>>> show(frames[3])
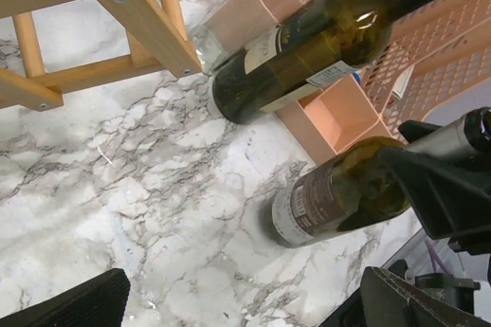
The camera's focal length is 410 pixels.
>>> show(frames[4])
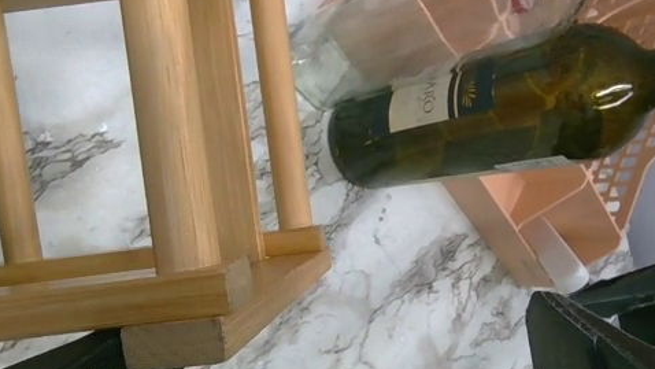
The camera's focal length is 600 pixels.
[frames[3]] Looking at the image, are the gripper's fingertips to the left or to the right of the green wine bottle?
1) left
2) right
1)
